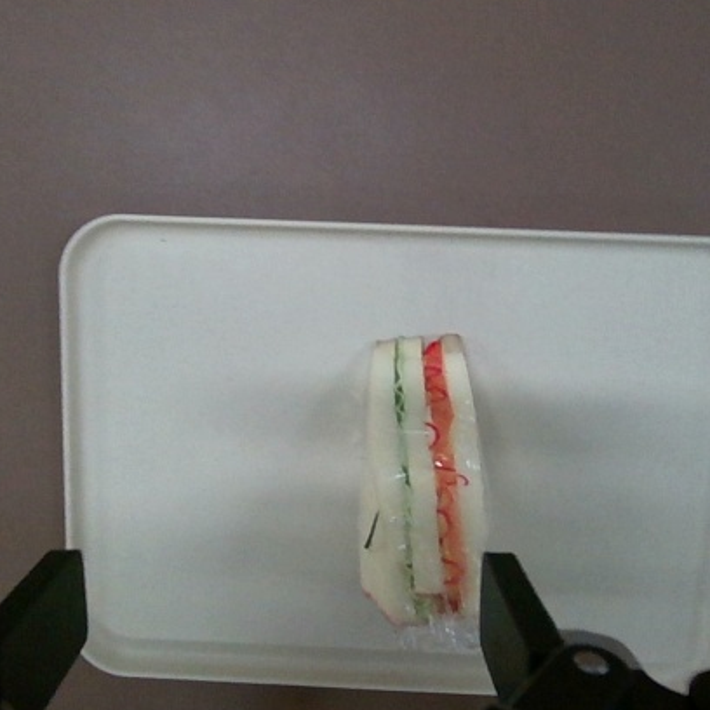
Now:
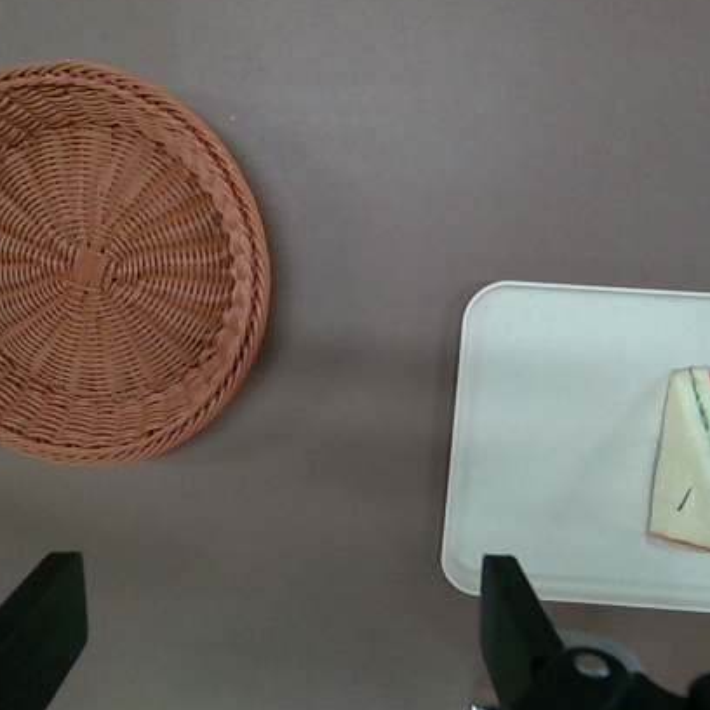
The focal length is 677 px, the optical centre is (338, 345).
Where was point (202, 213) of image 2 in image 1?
out of view
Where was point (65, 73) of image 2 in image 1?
out of view
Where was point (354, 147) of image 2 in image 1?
out of view
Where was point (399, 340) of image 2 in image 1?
out of view
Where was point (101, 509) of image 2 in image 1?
out of view
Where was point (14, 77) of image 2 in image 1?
out of view
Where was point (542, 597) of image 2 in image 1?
[225, 678]
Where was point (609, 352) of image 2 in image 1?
[281, 317]
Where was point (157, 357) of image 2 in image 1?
out of view
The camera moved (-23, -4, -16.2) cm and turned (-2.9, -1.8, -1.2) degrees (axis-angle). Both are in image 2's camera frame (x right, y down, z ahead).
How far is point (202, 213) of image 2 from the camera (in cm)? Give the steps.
Same point in image 1: out of view, so can't triangulate
Depth by eye ≈ 51.5 cm
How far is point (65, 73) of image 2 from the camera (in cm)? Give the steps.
Same point in image 1: out of view, so can't triangulate
Depth by eye ≈ 45.9 cm
